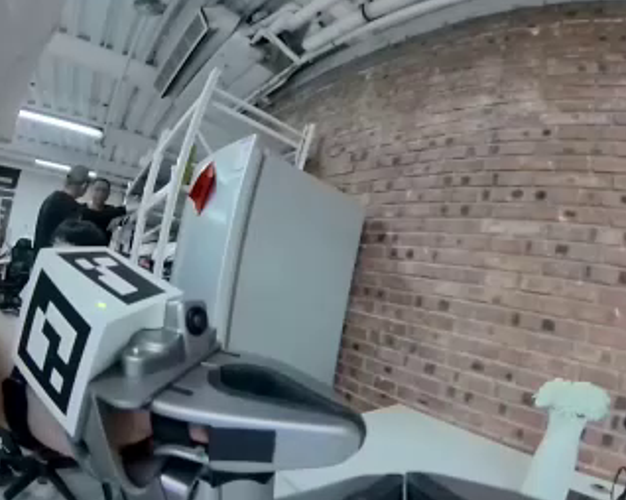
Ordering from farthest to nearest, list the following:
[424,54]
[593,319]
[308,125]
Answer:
[308,125] > [424,54] > [593,319]

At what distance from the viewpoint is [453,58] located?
48.30 inches

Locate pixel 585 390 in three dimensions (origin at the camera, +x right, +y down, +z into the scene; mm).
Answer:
(458, 226, 327)

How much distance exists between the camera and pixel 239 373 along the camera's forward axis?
0.182 meters

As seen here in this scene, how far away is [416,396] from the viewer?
93.3 cm

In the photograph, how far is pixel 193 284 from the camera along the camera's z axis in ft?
3.389

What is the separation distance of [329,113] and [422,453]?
1.847 meters

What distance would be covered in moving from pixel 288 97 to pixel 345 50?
590mm

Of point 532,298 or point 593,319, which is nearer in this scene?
point 593,319

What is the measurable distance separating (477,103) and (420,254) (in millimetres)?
672

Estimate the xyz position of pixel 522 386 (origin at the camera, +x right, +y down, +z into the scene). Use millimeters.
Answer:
(608, 392, 665)

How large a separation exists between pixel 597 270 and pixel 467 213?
0.482 m

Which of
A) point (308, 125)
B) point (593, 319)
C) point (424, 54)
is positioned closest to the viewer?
point (593, 319)

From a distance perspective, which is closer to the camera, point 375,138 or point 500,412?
point 500,412

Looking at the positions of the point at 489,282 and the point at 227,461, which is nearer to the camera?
the point at 227,461

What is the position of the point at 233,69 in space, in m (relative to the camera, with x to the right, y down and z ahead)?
(-0.662, -1.391, 2.307)

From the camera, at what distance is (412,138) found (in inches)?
50.15

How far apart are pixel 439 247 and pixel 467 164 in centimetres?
33.9

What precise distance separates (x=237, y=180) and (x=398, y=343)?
78.8cm

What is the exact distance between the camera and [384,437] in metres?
0.715

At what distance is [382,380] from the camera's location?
3.487 ft

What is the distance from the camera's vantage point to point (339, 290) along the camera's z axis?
1186mm

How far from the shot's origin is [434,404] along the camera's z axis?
34.34 inches
